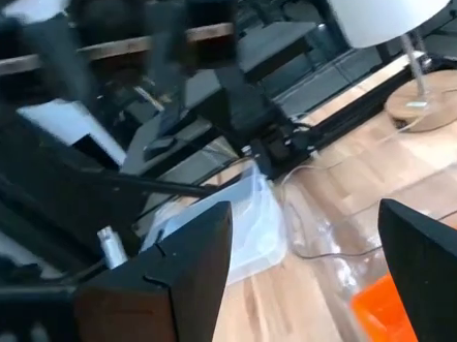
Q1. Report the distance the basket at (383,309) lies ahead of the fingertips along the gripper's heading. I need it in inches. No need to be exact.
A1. 5 in

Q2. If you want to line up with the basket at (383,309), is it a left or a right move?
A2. right

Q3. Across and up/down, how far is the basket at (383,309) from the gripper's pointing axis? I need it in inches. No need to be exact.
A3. 3 in right, 7 in down

